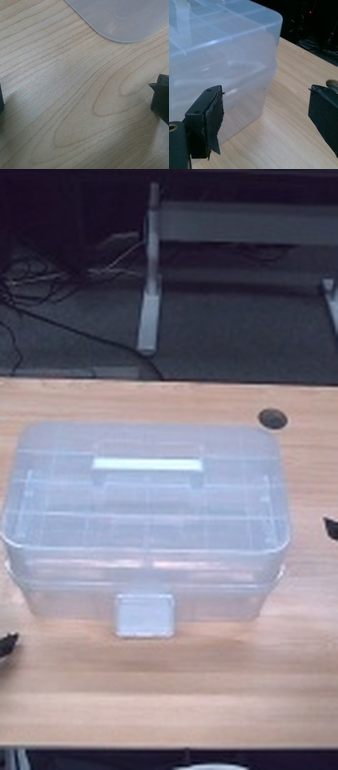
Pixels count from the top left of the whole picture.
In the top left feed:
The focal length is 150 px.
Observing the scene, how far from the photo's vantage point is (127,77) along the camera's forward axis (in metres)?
0.111

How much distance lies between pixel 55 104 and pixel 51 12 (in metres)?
0.078

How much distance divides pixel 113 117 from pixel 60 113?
3.4cm

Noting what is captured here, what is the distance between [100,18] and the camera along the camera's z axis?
126 mm

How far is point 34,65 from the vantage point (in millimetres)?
105

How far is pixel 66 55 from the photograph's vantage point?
0.364 ft

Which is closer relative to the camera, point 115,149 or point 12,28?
point 115,149

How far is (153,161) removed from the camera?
0.093 m

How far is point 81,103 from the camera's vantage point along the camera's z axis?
0.327ft

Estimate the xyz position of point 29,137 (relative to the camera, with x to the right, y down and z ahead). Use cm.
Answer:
(-3.3, 3.1, 8.8)

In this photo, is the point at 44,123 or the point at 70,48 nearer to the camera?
the point at 44,123

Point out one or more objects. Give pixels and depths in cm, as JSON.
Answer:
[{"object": "box", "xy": [128, 17], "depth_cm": 13.0}]

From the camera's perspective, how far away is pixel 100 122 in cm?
9.7

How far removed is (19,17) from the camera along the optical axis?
118 mm

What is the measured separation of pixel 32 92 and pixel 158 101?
2.94 inches

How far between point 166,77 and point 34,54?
84 mm

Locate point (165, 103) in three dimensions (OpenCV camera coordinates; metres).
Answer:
(0.041, 0.010, 0.084)
